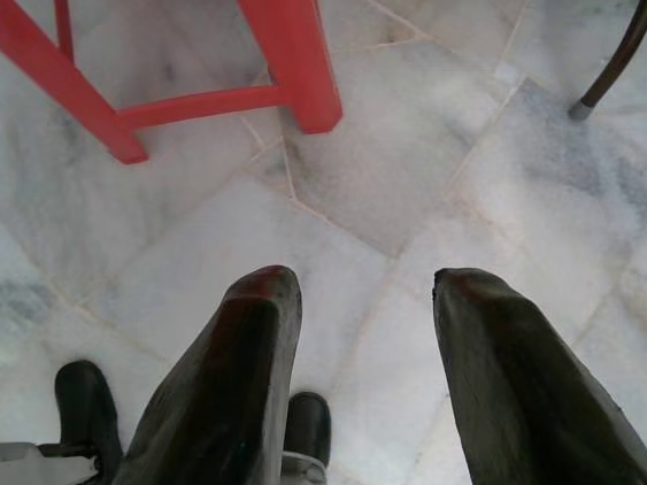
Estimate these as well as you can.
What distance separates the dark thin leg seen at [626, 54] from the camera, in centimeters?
About 55.3 cm.
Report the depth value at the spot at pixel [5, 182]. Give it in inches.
About 26.9 in.
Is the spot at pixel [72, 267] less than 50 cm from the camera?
No.
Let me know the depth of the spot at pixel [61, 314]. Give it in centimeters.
About 66.3 cm.
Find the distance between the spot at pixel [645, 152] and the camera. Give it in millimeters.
About 651 mm.
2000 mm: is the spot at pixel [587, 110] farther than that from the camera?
No.
